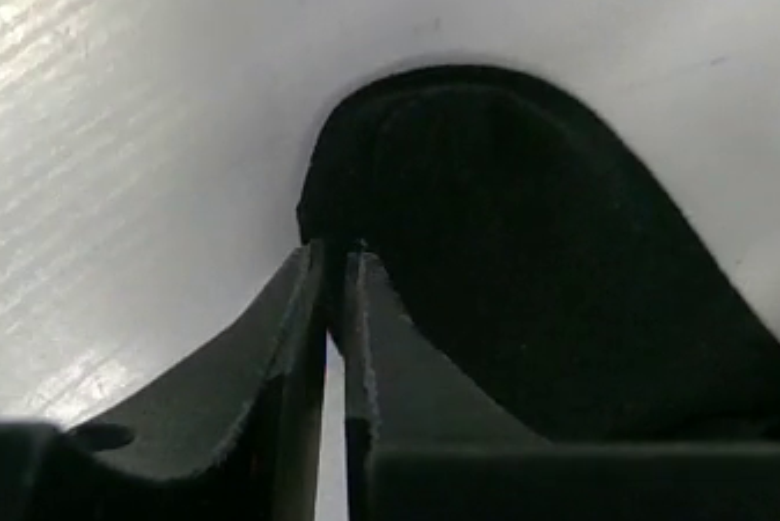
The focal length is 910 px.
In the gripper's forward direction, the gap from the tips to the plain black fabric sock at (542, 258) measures 4.6 cm.
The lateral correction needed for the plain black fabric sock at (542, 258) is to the right.
